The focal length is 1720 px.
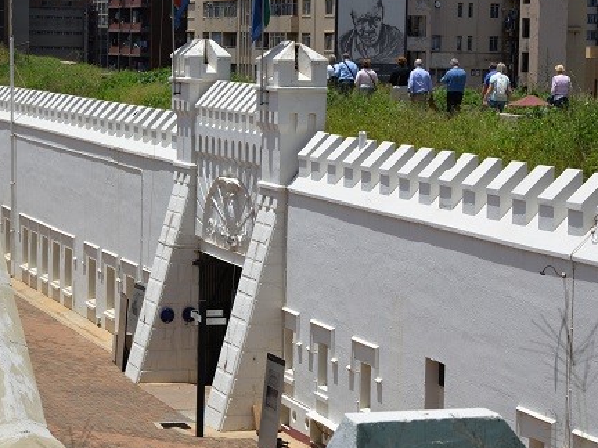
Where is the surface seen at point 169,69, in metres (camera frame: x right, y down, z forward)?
(-3.56, -4.24, 47.06)

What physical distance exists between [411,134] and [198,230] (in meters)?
6.43

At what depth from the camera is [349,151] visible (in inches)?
983

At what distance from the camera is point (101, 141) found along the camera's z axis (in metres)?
36.5

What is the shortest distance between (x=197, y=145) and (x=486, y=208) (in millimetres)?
10637

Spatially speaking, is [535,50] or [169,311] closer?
[169,311]

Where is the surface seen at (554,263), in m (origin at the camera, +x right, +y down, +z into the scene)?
(2.84, 0.44, 19.12)

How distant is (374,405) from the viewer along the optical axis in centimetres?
2366

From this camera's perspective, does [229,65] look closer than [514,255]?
No

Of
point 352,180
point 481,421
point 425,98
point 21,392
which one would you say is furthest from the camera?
point 425,98

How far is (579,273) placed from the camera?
18.6m

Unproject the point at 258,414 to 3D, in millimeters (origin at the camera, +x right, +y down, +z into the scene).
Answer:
(-638, 2972, 26795)

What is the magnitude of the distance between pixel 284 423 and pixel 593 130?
7.53 m

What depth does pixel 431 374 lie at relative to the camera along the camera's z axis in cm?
2229

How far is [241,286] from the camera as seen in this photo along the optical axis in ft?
90.8

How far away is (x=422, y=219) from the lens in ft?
72.8

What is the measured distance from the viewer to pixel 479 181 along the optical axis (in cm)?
2106

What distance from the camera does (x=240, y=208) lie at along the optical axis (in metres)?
28.6

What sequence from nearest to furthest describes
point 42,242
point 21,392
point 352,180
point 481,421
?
1. point 481,421
2. point 21,392
3. point 352,180
4. point 42,242

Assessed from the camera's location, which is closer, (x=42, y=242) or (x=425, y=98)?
(x=425, y=98)

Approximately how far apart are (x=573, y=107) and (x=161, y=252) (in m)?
9.77

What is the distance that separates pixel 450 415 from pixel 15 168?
116ft

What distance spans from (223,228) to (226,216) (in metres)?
0.29
